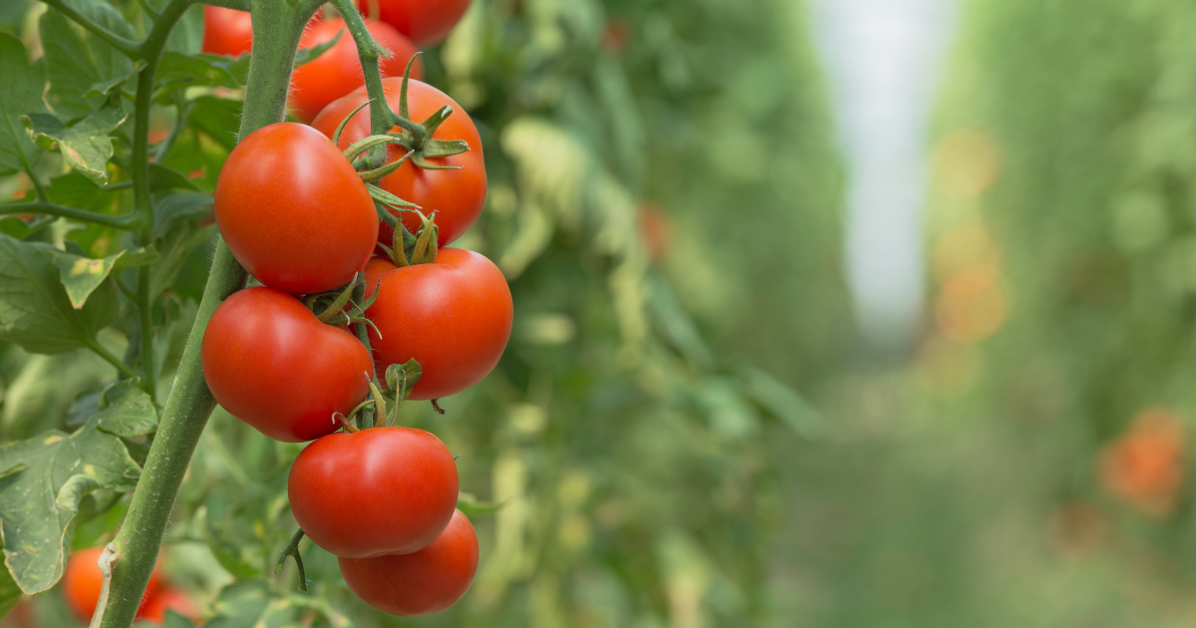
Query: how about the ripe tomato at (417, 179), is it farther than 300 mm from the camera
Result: yep
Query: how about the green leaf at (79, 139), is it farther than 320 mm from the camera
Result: yep
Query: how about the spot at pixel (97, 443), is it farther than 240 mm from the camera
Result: yep
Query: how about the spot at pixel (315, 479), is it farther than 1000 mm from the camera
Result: nope
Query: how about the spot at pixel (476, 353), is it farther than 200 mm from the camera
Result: yep
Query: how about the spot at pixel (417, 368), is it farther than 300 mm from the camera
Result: yep
